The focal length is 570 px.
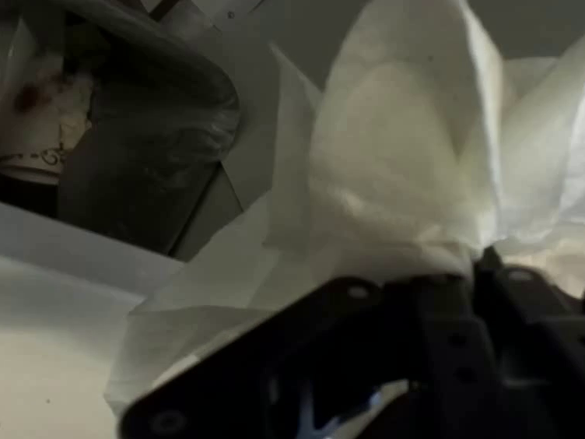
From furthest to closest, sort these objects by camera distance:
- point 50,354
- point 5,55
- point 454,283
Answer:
1. point 5,55
2. point 50,354
3. point 454,283

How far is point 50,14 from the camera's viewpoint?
0.592 meters

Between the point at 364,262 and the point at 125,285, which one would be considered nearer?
the point at 364,262

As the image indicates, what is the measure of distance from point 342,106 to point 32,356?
0.173 m

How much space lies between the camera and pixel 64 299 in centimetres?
23.4

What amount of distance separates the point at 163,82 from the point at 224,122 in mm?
85

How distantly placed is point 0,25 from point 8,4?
0.021 m

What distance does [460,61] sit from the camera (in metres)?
0.132

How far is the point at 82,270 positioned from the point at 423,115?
158mm

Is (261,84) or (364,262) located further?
(261,84)

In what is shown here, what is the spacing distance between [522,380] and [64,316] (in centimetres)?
18.7

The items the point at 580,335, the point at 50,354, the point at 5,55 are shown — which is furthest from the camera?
the point at 5,55

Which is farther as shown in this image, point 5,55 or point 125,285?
point 5,55

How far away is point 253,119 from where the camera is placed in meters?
0.563

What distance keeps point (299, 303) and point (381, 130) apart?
0.160 ft

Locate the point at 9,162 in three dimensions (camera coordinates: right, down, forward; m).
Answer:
(-0.309, -0.064, 0.654)

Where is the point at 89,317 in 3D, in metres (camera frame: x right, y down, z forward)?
(-0.082, 0.040, 0.241)

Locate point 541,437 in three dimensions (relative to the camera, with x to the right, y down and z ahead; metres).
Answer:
(0.037, 0.032, 0.083)

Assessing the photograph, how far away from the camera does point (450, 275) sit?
0.130 meters

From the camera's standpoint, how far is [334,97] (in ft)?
0.466

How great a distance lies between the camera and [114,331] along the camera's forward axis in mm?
247

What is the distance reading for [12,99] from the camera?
620 mm

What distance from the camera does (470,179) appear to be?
0.136 m
